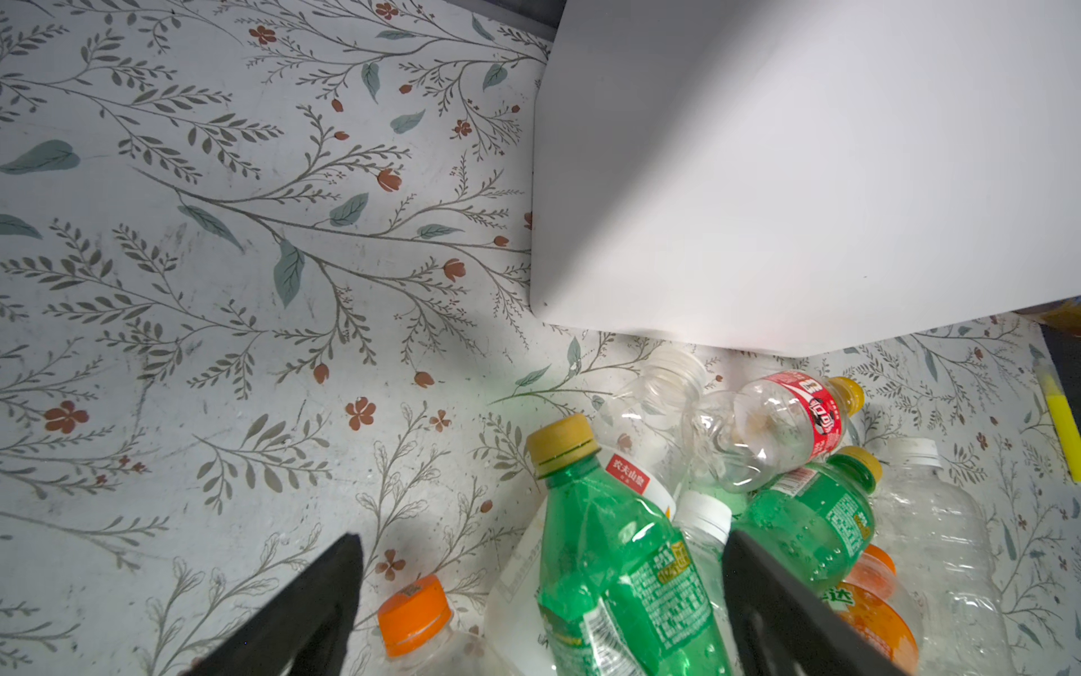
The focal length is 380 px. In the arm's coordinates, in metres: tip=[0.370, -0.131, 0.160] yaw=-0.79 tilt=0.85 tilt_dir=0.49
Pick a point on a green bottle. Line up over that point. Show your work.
Green bottle: at (621, 599)
Where the gripper would land: (460, 515)
Offset right in the image ≈ 0.054 m
Offset up in the image ≈ -0.025 m
Image right, in the arm's axes = (cos(yaw), sin(yaw)) = (cos(-0.79), sin(-0.79)) = (0.704, -0.710)
Image up, in the arm's axes = (-sin(yaw), cos(yaw)) = (0.710, 0.704)
Move = offset right × image right + offset up × image up = 0.054 × (0.704, -0.710) + (-0.025) × (0.710, 0.704) = (0.020, -0.056) m
Target = tip + move = (0.370, -0.131) + (0.020, -0.056) = (0.390, -0.187) m
Distance to move = √(0.020² + (-0.056)²) = 0.059 m
Lined up before moving (within 0.02 m)? 0.059 ≥ 0.02, so no
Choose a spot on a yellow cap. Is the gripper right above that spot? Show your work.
Yellow cap: at (561, 442)
Where the gripper would land: (460, 515)
Offset right in the image ≈ 0.030 m
Offset up in the image ≈ 0.031 m
Image right, in the arm's axes = (cos(yaw), sin(yaw)) = (cos(-0.79), sin(-0.79)) = (0.704, -0.710)
Image up, in the arm's axes = (-sin(yaw), cos(yaw)) = (0.710, 0.704)
Move = offset right × image right + offset up × image up = 0.030 × (0.704, -0.710) + 0.031 × (0.710, 0.704) = (0.043, 0.001) m
Target = tip + move = (0.370, -0.131) + (0.043, 0.001) = (0.413, -0.130) m
Distance to move = √(0.043² + 0.001²) = 0.043 m
Lined up (within 0.02 m)? 0.043 ≥ 0.02, so no
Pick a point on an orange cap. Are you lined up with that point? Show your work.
Orange cap: at (414, 613)
Where the gripper would land: (460, 515)
Offset right in the image ≈ -0.023 m
Offset up in the image ≈ -0.036 m
Image right, in the arm's axes = (cos(yaw), sin(yaw)) = (cos(-0.79), sin(-0.79)) = (0.704, -0.710)
Image up, in the arm's axes = (-sin(yaw), cos(yaw)) = (0.710, 0.704)
Move = offset right × image right + offset up × image up = -0.023 × (0.704, -0.710) + (-0.036) × (0.710, 0.704) = (-0.042, -0.009) m
Target = tip + move = (0.370, -0.131) + (-0.042, -0.009) = (0.328, -0.140) m
Distance to move = √((-0.042)² + (-0.009)²) = 0.043 m
Lined up (within 0.02 m)? 0.043 ≥ 0.02, so no
